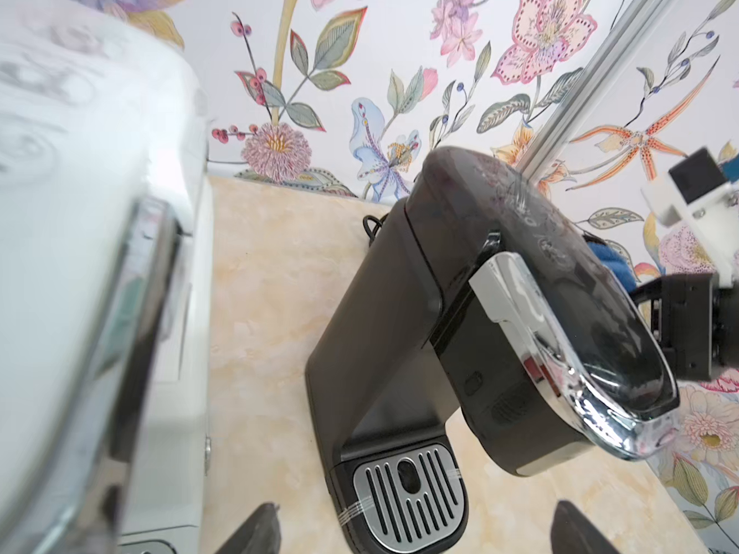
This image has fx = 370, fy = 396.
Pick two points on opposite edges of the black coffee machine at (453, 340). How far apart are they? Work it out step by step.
Real size: about 16.9 cm
Opposite edges: (391, 210), (518, 475)
Size in the image = sqrt((518 - 391)^2 + (475 - 210)^2) = 294 px
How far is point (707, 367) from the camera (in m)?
0.226
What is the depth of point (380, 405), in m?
0.272
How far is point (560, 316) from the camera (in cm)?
16.9
